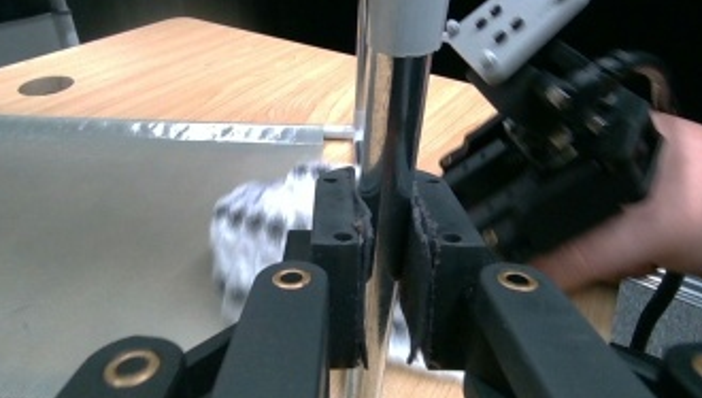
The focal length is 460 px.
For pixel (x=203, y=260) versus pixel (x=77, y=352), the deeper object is pixel (x=203, y=260).
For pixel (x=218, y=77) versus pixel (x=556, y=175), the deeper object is pixel (x=218, y=77).
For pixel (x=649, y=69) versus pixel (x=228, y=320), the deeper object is pixel (x=228, y=320).
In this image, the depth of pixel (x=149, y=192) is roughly 31.1cm.
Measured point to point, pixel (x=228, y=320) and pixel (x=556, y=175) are 16.4cm apart.
